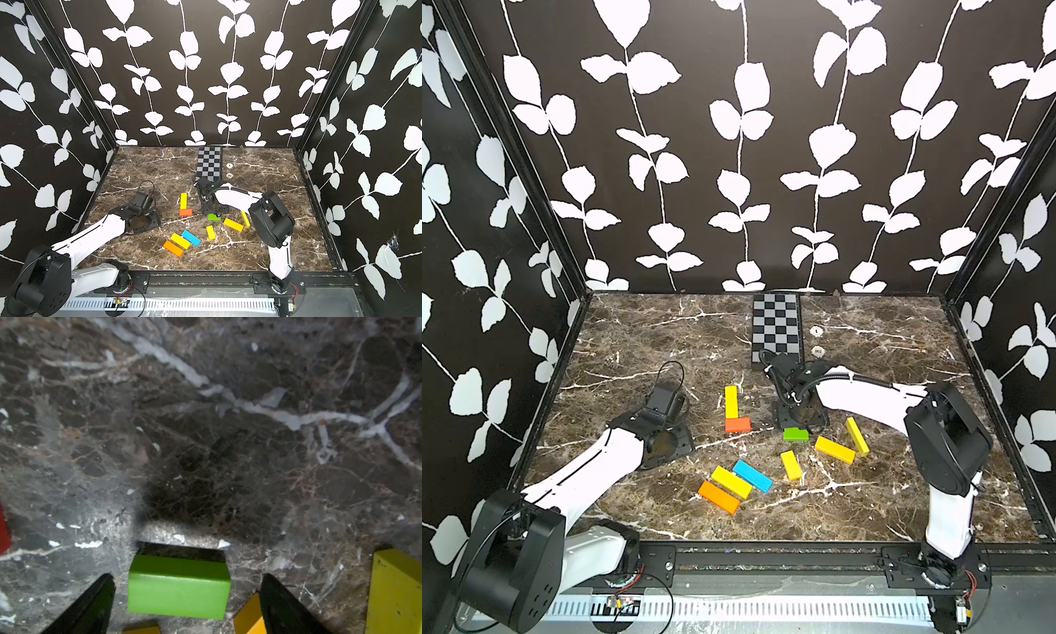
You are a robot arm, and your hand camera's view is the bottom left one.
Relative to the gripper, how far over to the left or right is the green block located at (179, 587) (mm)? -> left by 4
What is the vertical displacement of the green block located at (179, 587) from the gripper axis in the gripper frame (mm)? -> down by 13
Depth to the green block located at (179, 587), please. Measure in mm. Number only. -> 105
